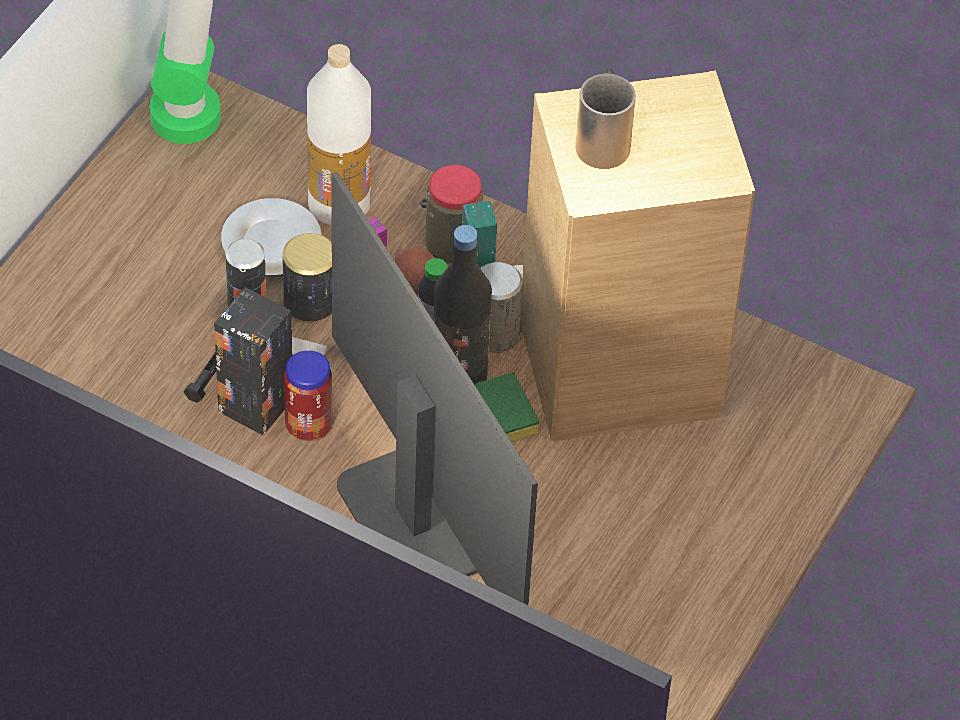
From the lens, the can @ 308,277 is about 15.1 ft away.
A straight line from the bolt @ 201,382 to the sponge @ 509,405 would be 1.4 ft long.
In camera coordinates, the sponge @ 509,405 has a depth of 15.0 ft.
